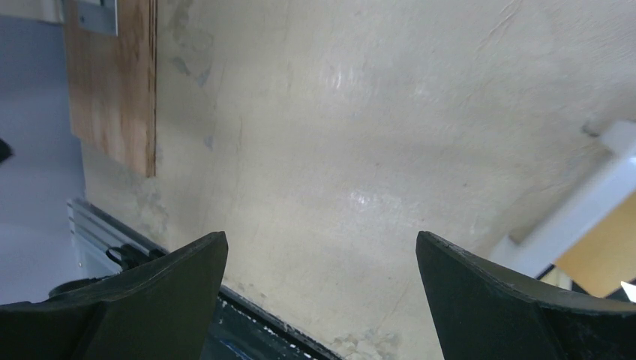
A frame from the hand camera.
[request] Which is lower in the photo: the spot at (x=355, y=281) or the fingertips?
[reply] the spot at (x=355, y=281)
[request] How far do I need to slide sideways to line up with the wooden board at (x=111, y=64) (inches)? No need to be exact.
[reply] 11 left
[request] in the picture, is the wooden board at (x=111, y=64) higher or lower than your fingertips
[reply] higher
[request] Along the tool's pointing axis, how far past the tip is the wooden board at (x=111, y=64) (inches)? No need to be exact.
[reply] 13
